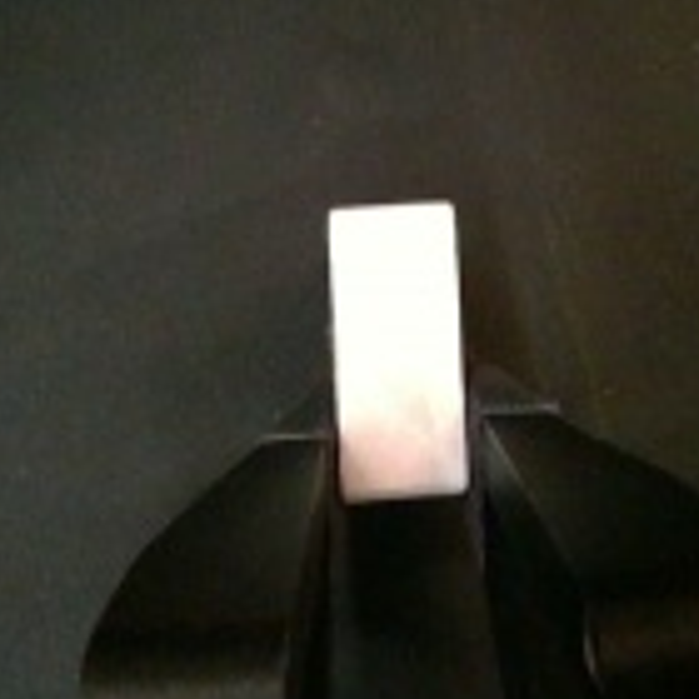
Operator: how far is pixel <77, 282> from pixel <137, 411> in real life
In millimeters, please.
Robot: 24 millimeters
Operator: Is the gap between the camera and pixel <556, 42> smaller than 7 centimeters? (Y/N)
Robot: N
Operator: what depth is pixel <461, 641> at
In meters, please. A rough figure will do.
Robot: 0.16 meters
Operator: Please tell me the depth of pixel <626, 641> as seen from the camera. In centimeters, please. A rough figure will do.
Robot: 7 centimeters
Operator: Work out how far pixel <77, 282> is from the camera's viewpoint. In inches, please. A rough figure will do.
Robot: 7 inches
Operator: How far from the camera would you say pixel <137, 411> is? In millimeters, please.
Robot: 166 millimeters
